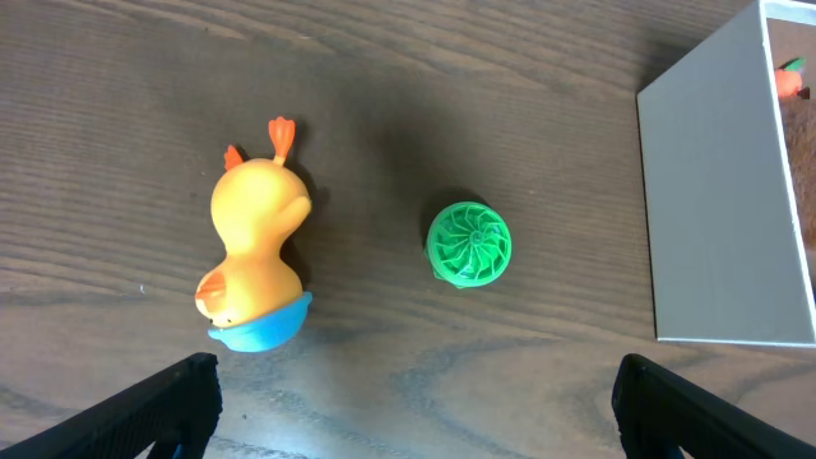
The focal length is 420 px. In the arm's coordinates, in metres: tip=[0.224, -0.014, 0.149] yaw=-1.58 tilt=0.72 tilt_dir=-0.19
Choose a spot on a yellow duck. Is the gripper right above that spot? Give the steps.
Yellow duck: at (253, 301)
Where the gripper would land: (367, 351)
Gap right in the picture: about -0.059 m
Gap up in the picture: about 0.024 m
Picture right, in the arm's axes = (cos(yaw), sin(yaw)) = (cos(-1.58), sin(-1.58)) = (-0.009, -1.000)
Picture up, in the arm's axes = (-sin(yaw), cos(yaw)) = (1.000, -0.009)
Move = gap right * picture right + gap up * picture up = -0.059 * (-0.009, -1.000) + 0.024 * (1.000, -0.009) = (0.025, 0.059) m
Goal = tip + move = (0.224, -0.014) + (0.025, 0.059) = (0.249, 0.045) m
Length of the move = sqrt(0.025^2 + 0.059^2) = 0.064 m
Lined up (within 0.02 m)? 0.064 >= 0.02, so no
